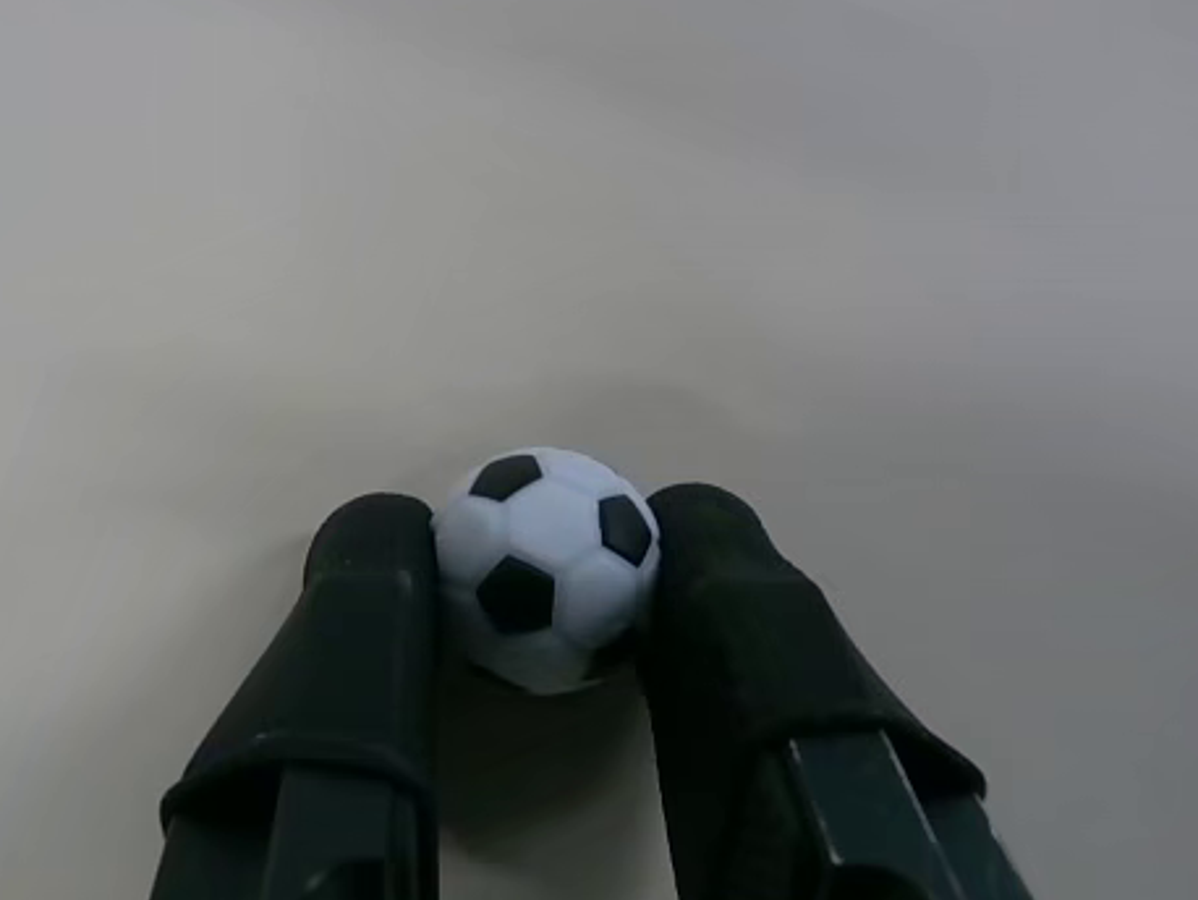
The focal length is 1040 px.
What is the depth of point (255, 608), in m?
0.11
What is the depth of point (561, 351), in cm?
12.5
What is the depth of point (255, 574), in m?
0.11
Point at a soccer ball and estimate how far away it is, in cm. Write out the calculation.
Location: (547, 540)
Edge pixels: (474, 661), (604, 467)
Span in the image = √((604 - 474)² + (661 - 467)²) = 234 px
Actual span ≈ 1.9 cm
Distance = focal length · actual span / span in the image = 1040 · 1.9 / 234 = 8.4 cm
